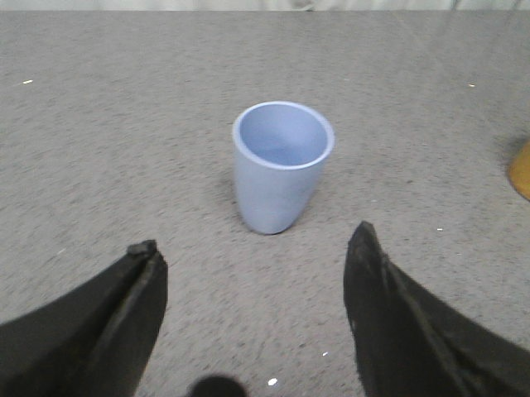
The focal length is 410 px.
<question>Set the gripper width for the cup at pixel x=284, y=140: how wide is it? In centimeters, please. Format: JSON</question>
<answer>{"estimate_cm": 7.0}</answer>
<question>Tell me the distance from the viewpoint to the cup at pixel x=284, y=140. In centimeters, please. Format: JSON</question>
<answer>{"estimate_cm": 36.7}</answer>
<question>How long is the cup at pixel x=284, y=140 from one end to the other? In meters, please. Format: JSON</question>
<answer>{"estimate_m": 0.114}</answer>
